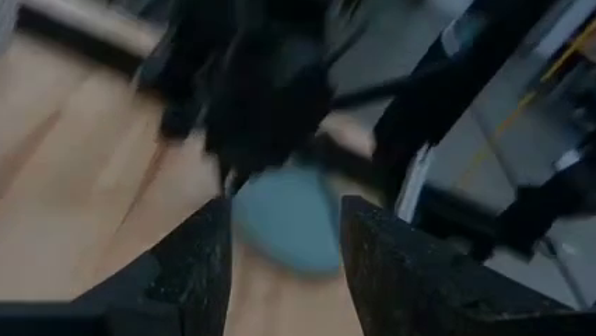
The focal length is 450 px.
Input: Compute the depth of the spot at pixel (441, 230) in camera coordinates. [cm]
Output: 75.5 centimeters
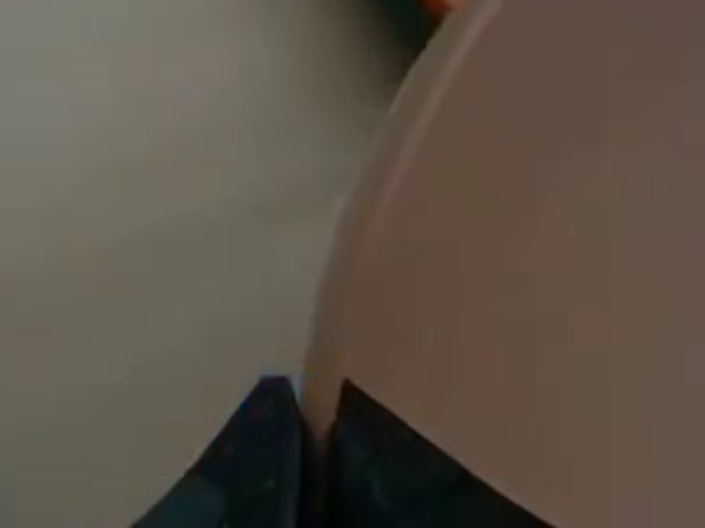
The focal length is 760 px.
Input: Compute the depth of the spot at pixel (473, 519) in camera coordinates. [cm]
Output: 6.7 centimeters
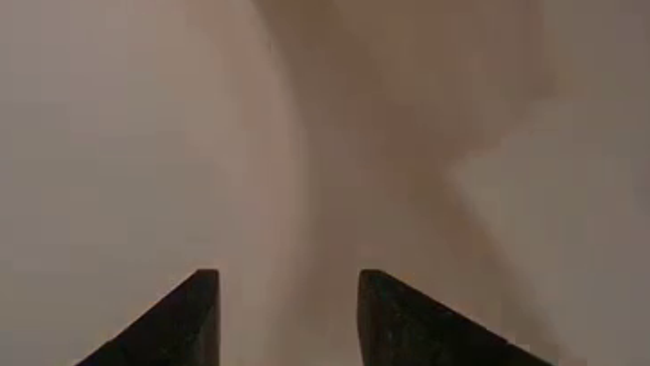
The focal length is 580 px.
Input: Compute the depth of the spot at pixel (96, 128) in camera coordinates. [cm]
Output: 12.6 centimeters
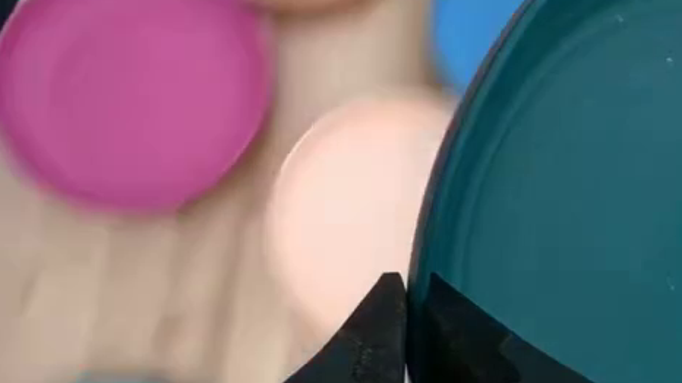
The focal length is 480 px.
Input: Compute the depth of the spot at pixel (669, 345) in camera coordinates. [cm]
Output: 13.5 centimeters
